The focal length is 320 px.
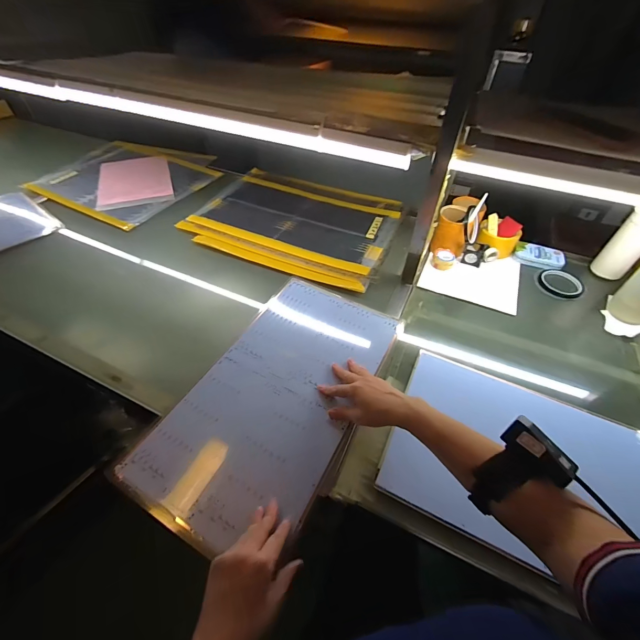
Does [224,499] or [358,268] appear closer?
[224,499]

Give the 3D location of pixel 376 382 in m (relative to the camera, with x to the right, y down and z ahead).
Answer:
(0.087, 0.096, 0.488)

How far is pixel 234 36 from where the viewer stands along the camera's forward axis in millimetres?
1267

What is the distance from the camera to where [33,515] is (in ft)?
3.406

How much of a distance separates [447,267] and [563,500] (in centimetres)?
57.2

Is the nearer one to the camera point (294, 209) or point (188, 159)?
point (294, 209)

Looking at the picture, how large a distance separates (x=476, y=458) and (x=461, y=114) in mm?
497

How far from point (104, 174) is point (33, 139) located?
0.973 meters

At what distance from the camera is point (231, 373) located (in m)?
0.572

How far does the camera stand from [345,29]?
5.519 ft

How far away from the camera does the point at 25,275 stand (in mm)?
897

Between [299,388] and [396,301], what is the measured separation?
304mm

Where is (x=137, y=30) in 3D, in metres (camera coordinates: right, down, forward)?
(-0.666, -1.058, 1.167)

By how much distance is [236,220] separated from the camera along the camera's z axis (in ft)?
2.985

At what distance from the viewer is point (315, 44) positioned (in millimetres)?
1759

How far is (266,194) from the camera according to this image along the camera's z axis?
1.028 meters

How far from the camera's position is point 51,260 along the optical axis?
997 mm

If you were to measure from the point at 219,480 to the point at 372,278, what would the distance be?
51.0cm

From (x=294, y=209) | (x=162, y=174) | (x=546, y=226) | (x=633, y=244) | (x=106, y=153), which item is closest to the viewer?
(x=633, y=244)

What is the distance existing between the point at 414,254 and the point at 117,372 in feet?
2.084

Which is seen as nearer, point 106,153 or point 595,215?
point 106,153

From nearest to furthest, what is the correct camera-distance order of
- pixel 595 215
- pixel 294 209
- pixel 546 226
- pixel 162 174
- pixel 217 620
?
1. pixel 217 620
2. pixel 294 209
3. pixel 162 174
4. pixel 546 226
5. pixel 595 215

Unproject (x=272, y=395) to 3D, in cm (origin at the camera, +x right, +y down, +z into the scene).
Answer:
(-8.1, 12.8, 54.3)
